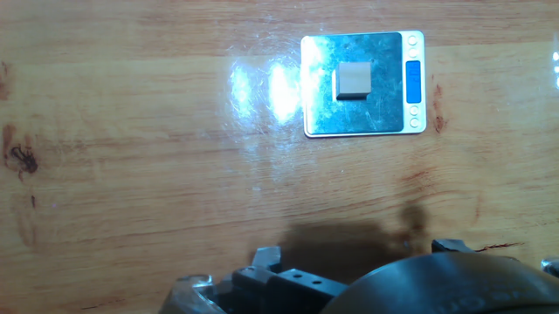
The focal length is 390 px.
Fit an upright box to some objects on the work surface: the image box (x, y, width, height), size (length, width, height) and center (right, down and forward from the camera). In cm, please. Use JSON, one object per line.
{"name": "silver digital scale", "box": [300, 31, 127, 107], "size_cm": [12.7, 10.5, 4.6], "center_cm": [8.7, -7.5, 40.0]}

